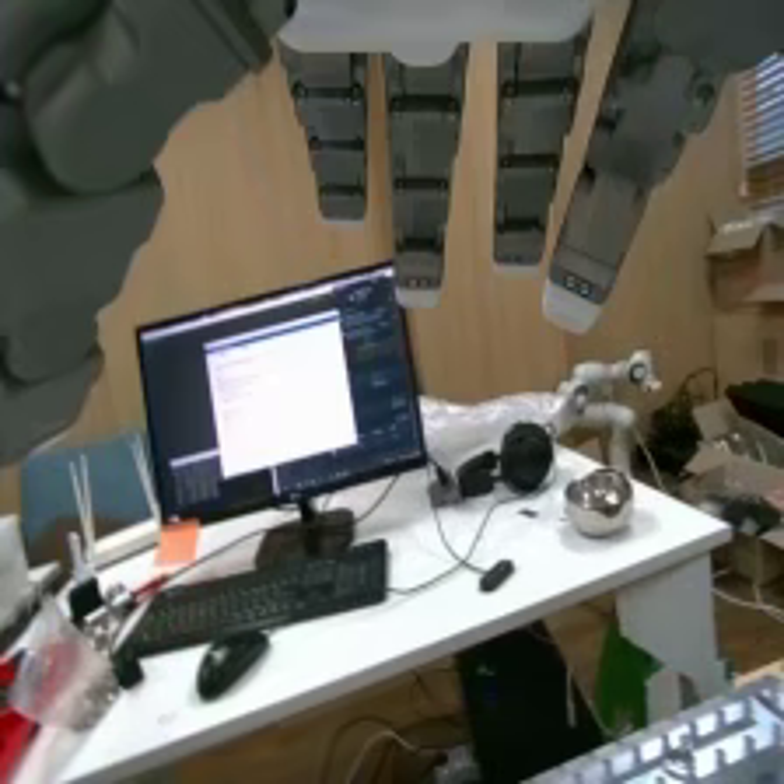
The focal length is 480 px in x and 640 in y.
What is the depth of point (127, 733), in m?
0.619
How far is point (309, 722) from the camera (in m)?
1.745
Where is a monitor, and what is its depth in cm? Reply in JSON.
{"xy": [295, 397], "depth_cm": 98.4}
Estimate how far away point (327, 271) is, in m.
2.596
